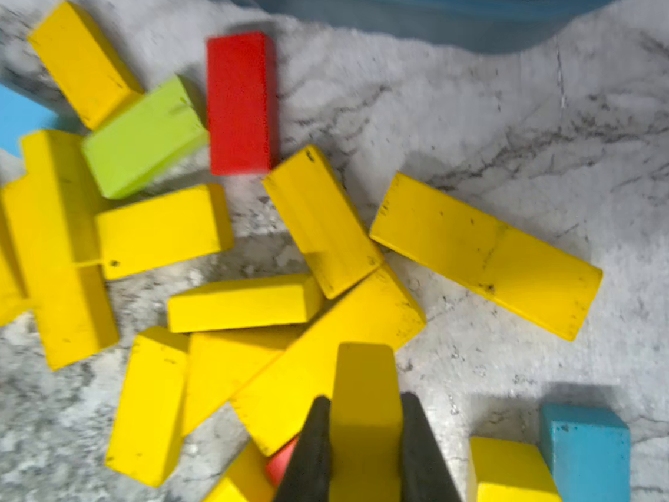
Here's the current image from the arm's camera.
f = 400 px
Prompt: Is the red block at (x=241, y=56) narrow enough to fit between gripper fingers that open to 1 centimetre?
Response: no

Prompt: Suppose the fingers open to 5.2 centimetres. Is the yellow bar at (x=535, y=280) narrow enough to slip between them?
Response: yes

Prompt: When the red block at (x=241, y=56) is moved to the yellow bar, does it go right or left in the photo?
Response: right

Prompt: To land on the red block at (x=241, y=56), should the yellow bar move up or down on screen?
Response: up

